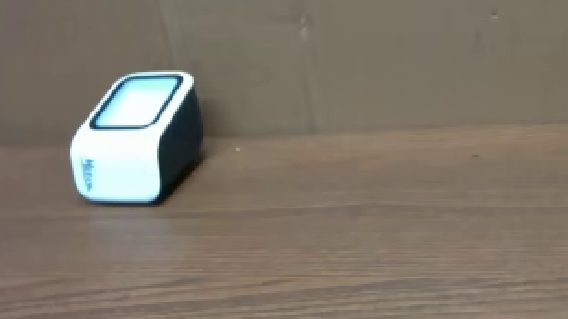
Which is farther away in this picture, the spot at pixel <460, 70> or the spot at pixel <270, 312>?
The spot at pixel <460, 70>
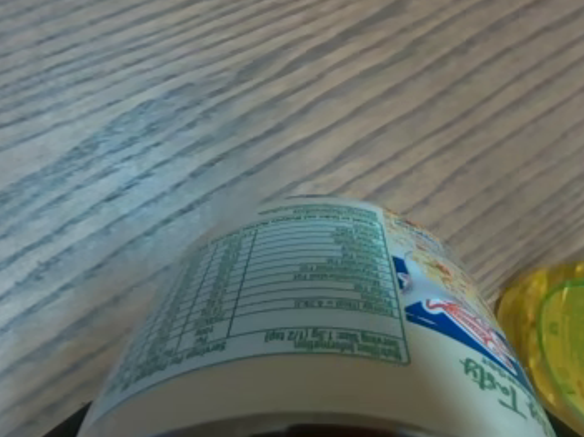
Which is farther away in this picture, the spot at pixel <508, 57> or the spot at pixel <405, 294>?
The spot at pixel <508, 57>
